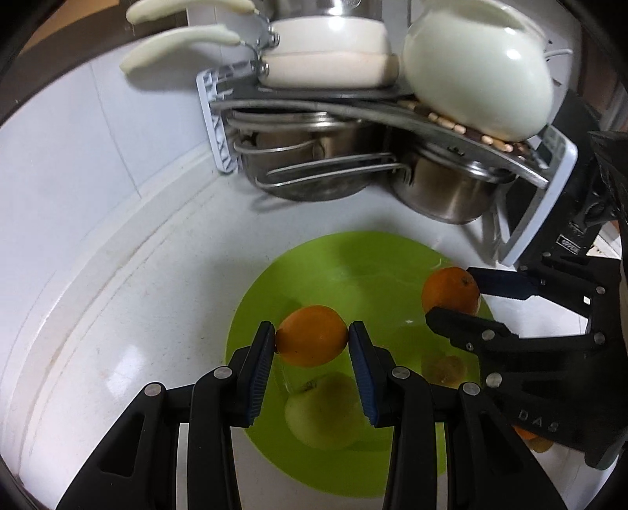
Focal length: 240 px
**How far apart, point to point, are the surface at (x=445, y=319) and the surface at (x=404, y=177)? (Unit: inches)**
The surface at (x=445, y=319) and the surface at (x=404, y=177) sit about 7.6 inches from each other.

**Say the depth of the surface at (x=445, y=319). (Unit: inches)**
From the viewpoint of this photo, the surface at (x=445, y=319) is 4.7 inches away.

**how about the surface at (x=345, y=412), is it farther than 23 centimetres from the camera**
no

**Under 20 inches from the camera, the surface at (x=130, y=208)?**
yes

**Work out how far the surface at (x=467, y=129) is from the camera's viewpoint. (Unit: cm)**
From the viewpoint of this photo, the surface at (x=467, y=129) is 14.9 centimetres away.

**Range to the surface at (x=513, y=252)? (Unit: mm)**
The distance from the camera to the surface at (x=513, y=252) is 183 millimetres.

